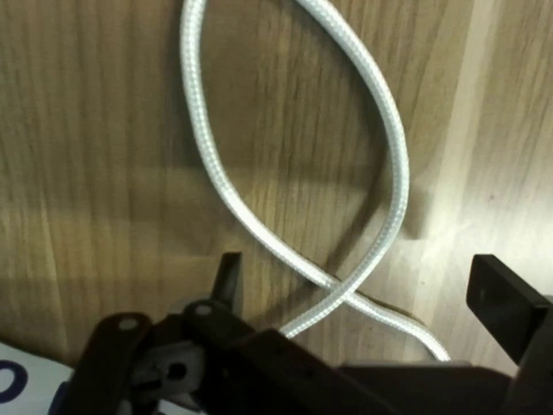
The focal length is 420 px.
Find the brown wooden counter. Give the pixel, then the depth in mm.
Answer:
(52, 144), 155 mm

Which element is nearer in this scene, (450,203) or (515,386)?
(515,386)

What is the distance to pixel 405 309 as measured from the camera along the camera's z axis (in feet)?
0.64

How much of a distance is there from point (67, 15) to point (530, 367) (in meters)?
0.16

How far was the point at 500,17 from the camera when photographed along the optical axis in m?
0.15

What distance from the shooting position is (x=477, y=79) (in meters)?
0.16

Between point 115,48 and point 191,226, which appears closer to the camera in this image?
point 115,48

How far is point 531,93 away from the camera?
0.531 ft

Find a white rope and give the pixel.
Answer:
(397, 155)

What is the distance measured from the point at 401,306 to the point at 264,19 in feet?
0.44

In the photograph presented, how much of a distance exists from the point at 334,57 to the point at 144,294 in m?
0.12

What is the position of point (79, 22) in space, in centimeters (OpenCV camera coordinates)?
(-6.6, -6.2, 14.2)

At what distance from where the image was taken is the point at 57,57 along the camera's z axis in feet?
0.48

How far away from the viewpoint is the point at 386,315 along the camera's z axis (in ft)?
0.62

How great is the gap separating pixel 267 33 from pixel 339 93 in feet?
0.11

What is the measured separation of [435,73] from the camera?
6.17 inches

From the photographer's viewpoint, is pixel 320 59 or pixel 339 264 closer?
pixel 320 59

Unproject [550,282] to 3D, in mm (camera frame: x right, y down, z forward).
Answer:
(126, 34, 194)

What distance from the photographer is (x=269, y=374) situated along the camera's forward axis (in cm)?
8.4
